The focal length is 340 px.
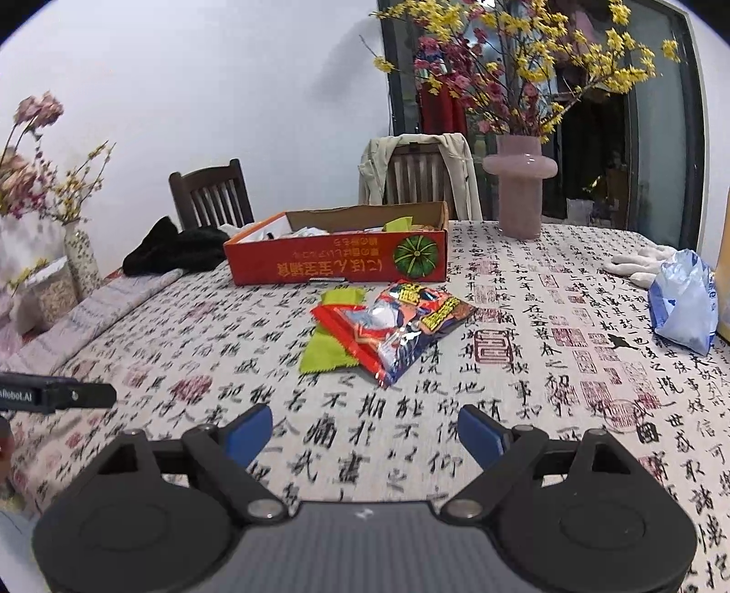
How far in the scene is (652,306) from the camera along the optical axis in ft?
1.016

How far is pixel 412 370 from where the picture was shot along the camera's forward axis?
0.929ft

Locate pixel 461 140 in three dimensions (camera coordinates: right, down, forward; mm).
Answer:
(403, -794, 1233)

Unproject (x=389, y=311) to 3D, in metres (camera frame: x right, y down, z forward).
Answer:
(0.020, -0.016, 0.303)

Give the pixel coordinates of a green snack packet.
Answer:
(331, 340)

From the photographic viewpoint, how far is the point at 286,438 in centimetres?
22.9

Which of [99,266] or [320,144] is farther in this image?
[320,144]

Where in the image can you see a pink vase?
(520, 187)

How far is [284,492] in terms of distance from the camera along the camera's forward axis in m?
0.189

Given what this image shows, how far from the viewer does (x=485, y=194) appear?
2080 mm

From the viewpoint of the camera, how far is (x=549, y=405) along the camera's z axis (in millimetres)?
225

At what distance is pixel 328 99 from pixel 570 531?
7.146 feet

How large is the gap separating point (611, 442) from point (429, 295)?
292mm

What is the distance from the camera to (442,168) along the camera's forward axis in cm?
132.3

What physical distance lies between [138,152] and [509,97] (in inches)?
40.31

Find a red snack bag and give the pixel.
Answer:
[397,329]

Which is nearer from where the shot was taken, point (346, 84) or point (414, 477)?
point (414, 477)

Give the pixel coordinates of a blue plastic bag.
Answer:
(682, 299)

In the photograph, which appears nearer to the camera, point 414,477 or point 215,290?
point 414,477

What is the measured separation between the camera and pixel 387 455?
0.209 meters

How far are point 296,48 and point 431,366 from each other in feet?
7.039
